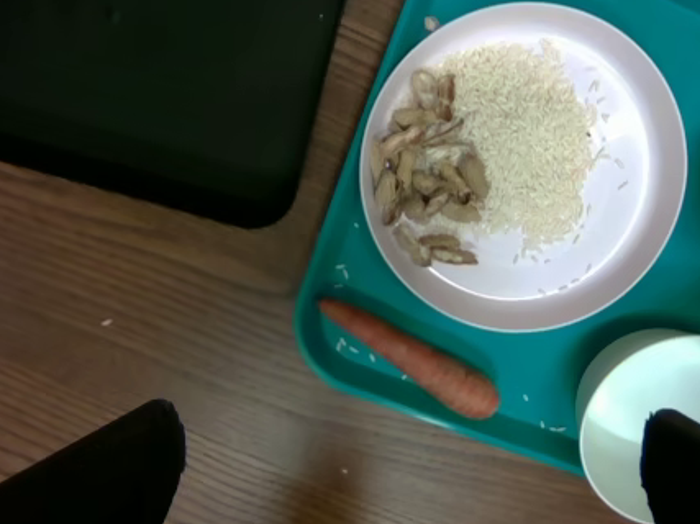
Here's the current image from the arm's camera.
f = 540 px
Input: 10 cm wide hole, the white round plate at pixel (535, 295) pass or not
Output: no
Input: How far is the carrot at pixel (454, 382) away from the white round plate at pixel (535, 295), in cm?
Output: 7.3 cm
